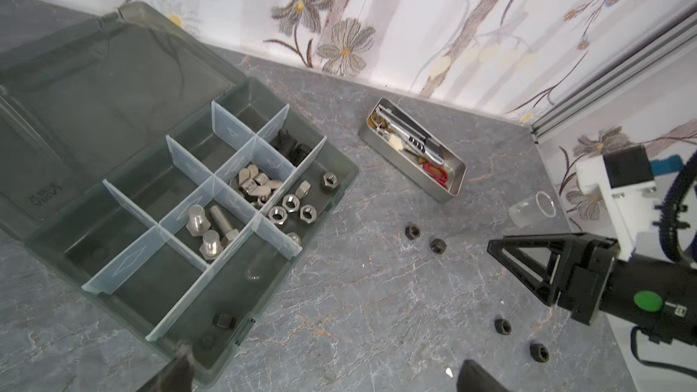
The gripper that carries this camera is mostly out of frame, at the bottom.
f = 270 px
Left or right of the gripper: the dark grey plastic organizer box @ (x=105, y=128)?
left
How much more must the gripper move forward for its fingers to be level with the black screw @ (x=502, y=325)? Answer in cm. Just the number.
24
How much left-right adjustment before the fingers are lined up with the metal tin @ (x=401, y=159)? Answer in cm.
right by 14
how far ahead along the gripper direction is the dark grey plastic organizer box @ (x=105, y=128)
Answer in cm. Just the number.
27
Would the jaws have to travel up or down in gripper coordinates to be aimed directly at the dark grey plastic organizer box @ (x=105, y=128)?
up
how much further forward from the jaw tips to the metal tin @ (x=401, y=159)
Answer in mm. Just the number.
383
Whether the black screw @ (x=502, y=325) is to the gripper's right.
Yes.
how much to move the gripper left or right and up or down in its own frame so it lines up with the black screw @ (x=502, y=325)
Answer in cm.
right by 28 and down by 24
